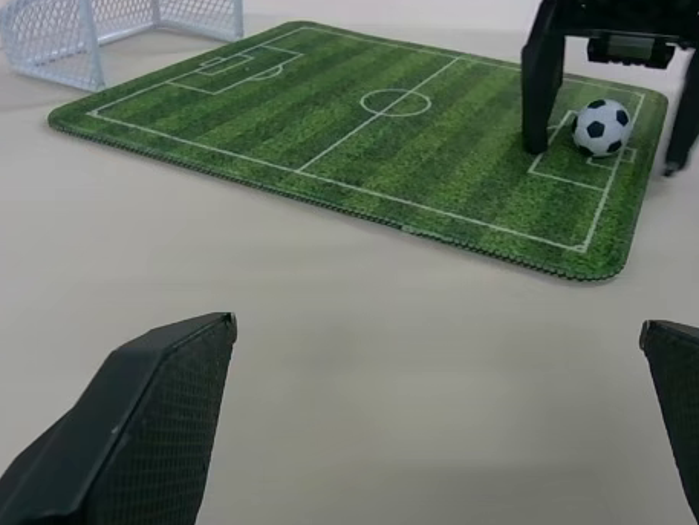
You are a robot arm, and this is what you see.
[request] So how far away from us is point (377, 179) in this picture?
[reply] Approx. 8.7 inches.
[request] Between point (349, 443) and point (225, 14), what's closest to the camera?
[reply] Point (349, 443).
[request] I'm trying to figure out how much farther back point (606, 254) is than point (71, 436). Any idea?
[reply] Approx. 4.7 inches.
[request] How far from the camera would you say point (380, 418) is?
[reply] Approx. 5.1 inches.
